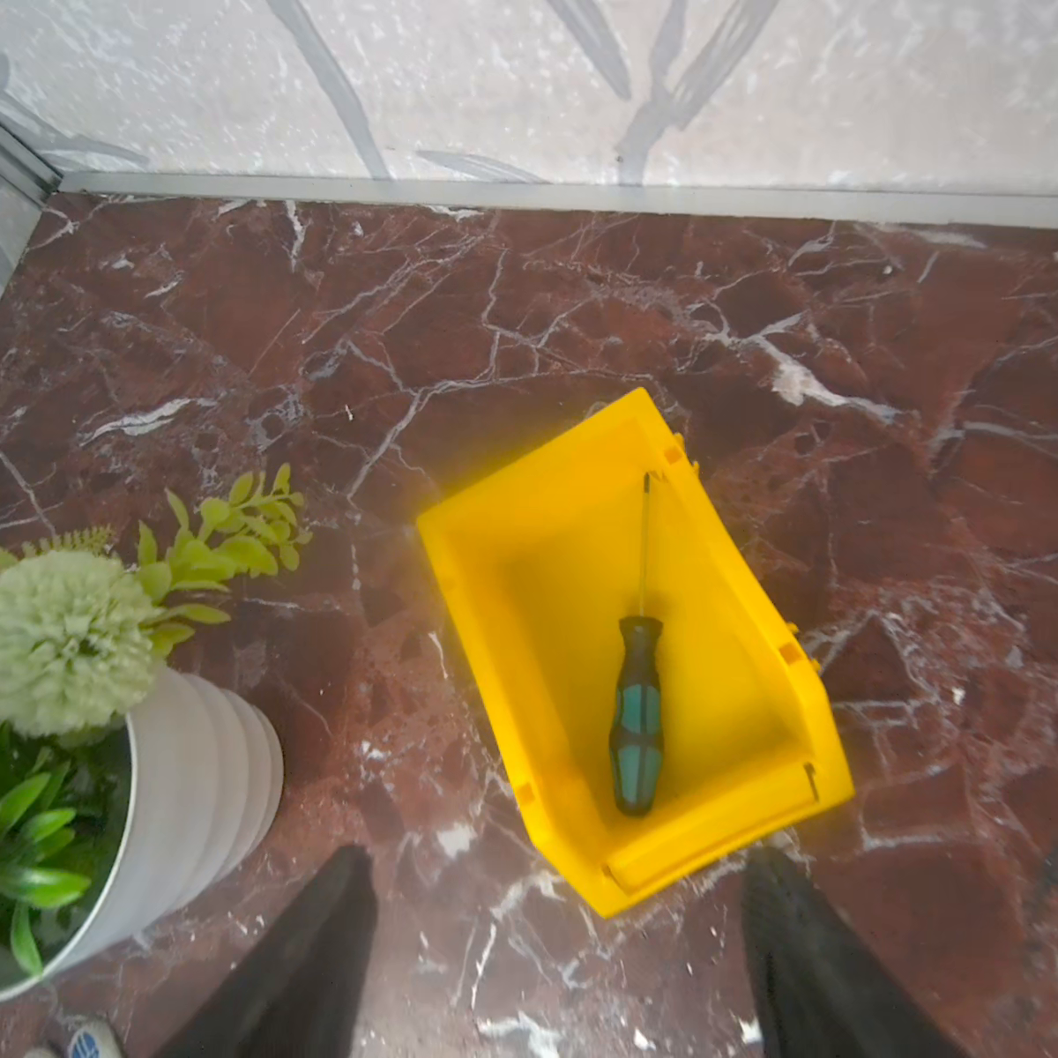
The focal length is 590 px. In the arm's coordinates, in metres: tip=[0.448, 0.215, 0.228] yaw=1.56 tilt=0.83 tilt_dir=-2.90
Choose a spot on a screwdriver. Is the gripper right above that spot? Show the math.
Screwdriver: at (633, 743)
Going straight down, the gripper lands at: (671, 790)
Offset right in the image ≈ -0.014 m
Offset up in the image ≈ 0.020 m
Image right, in the arm's axes = (cos(yaw), sin(yaw)) = (cos(1.56), sin(1.56)) = (0.011, 1.000)
Image up, in the arm's axes = (-sin(yaw), cos(yaw)) = (-1.000, 0.011)
Move = offset right × image right + offset up × image up = -0.014 × (0.011, 1.000) + 0.020 × (-1.000, 0.011) = (-0.020, -0.014) m
Target = tip + move = (0.448, 0.215) + (-0.020, -0.014) = (0.428, 0.201) m
Distance to move = √((-0.020)² + (-0.014)²) = 0.024 m
Lined up (within 0.02 m)? 0.024 ≥ 0.02, so no
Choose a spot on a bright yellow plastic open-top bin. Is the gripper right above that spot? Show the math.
Bright yellow plastic open-top bin: at (532, 545)
Going straight down, the gripper lands at: (671, 790)
Offset right in the image ≈ -0.072 m
Offset up in the image ≈ 0.119 m
Image right, in the arm's axes = (cos(yaw), sin(yaw)) = (cos(1.56), sin(1.56)) = (0.011, 1.000)
Image up, in the arm's axes = (-sin(yaw), cos(yaw)) = (-1.000, 0.011)
Move = offset right × image right + offset up × image up = -0.072 × (0.011, 1.000) + 0.119 × (-1.000, 0.011) = (-0.120, -0.071) m
Target = tip + move = (0.448, 0.215) + (-0.120, -0.071) = (0.328, 0.144) m
Distance to move = √((-0.120)² + (-0.071)²) = 0.139 m
Lined up (within 0.02 m)? 0.139 ≥ 0.02, so no
